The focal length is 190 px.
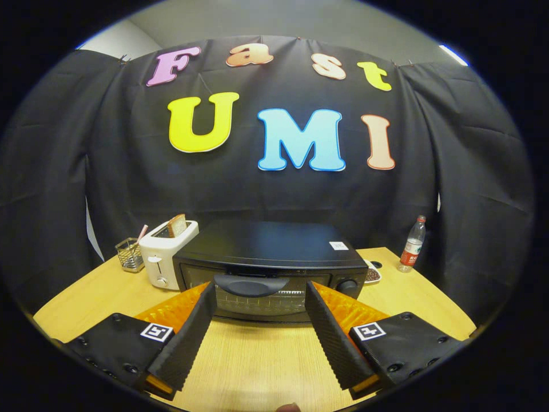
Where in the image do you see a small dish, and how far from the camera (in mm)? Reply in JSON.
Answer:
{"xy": [372, 275], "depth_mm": 461}

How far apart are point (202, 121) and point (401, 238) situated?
1180 millimetres

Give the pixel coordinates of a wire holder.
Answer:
[129, 254]

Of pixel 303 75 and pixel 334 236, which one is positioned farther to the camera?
pixel 303 75

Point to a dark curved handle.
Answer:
(250, 284)

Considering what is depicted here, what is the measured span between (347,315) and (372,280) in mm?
458

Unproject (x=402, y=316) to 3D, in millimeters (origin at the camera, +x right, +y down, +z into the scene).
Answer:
(70, 66, 65)

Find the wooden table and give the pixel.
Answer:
(259, 355)

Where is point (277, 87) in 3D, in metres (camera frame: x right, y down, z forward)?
(0.025, -0.650, 0.724)

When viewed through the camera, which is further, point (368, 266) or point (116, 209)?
point (116, 209)

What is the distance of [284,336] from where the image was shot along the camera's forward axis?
0.886 ft

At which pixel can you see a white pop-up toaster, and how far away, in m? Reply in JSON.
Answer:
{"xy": [166, 253], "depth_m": 0.379}

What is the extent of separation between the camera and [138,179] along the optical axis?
28.89 inches

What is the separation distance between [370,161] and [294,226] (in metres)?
0.584

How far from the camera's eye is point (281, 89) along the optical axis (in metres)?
0.726

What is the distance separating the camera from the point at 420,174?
741 mm

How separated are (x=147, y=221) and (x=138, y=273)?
1.384ft

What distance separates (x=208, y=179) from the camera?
0.767 m

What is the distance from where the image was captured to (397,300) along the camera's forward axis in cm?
34.5

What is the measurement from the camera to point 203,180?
0.767m

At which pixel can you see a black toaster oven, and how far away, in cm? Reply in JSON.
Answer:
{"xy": [267, 257], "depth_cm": 30.6}

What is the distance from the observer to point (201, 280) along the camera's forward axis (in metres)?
0.283

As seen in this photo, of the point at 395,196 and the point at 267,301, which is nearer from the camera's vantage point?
the point at 267,301
